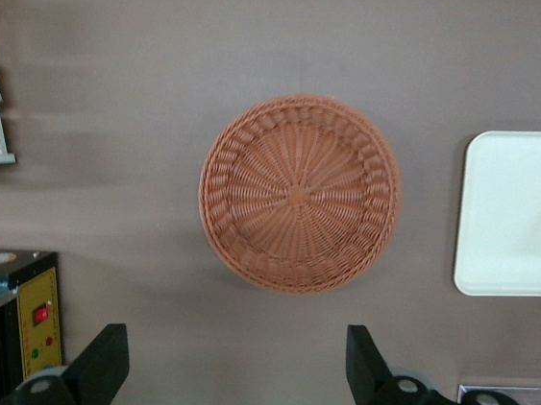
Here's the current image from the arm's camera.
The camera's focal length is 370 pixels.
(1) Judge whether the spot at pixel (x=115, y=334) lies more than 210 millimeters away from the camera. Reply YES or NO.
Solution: NO
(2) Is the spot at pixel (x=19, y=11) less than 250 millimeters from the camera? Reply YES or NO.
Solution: NO
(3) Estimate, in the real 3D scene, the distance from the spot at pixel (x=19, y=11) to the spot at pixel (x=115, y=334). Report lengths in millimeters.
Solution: My estimate is 629 millimeters.
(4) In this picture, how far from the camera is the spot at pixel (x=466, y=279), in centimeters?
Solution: Its depth is about 61.1 centimeters.
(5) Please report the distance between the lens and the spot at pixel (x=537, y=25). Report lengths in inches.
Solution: Close to 21.9 inches.
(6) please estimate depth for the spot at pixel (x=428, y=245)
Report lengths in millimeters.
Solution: About 607 millimeters from the camera.
